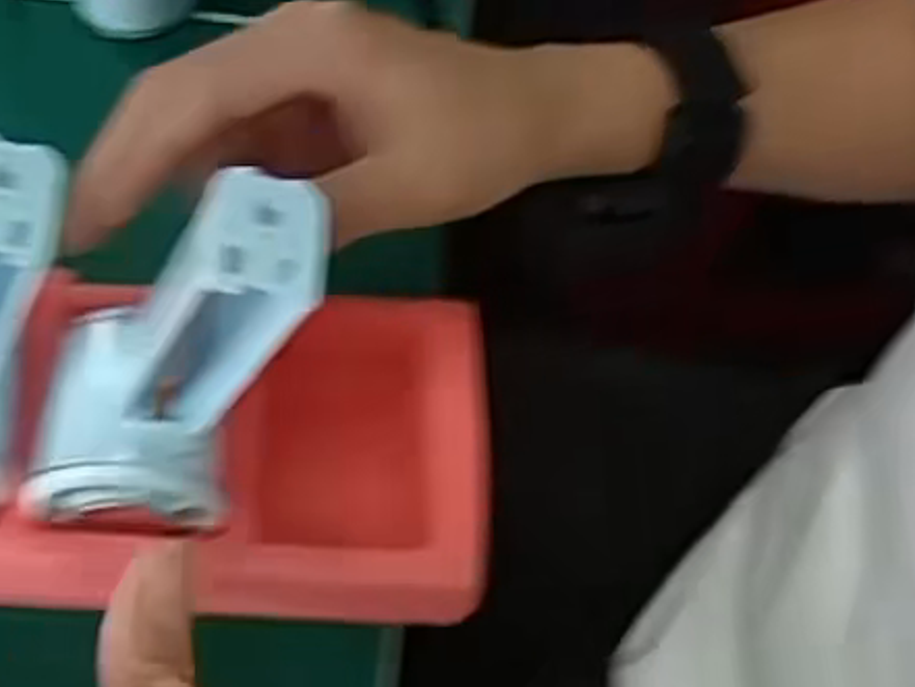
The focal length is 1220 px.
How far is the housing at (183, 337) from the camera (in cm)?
31.9
